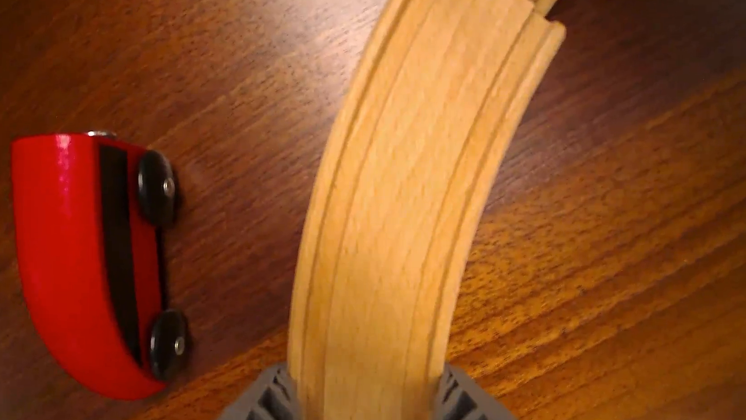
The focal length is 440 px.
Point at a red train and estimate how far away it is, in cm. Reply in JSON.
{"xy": [73, 263], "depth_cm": 8.8}
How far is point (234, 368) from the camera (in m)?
0.128
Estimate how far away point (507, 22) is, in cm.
9.9
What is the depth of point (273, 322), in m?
0.126
